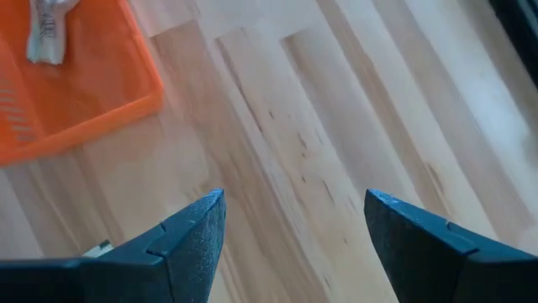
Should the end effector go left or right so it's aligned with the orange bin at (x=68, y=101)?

left

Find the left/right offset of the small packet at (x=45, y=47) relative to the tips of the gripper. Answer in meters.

left: 0.169 m

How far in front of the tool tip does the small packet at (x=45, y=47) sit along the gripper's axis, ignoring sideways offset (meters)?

roughly 0.105 m

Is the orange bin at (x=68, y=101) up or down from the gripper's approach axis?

up

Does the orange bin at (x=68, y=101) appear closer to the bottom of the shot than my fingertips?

no

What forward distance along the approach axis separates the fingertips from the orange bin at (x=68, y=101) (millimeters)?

roughly 104 mm

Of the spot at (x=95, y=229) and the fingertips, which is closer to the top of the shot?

the fingertips

